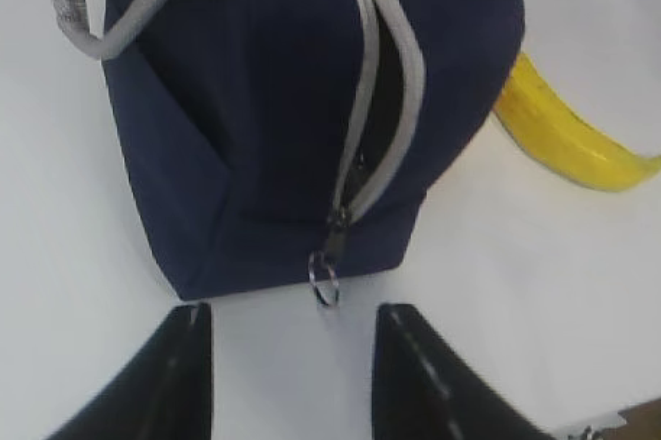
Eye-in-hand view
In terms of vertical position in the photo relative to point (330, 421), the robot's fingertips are further up.
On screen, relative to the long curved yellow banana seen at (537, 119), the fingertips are lower.
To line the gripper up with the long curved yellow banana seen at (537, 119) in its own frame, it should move 160 mm to the right and 63 mm down.
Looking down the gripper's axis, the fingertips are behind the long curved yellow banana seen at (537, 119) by 343 mm.
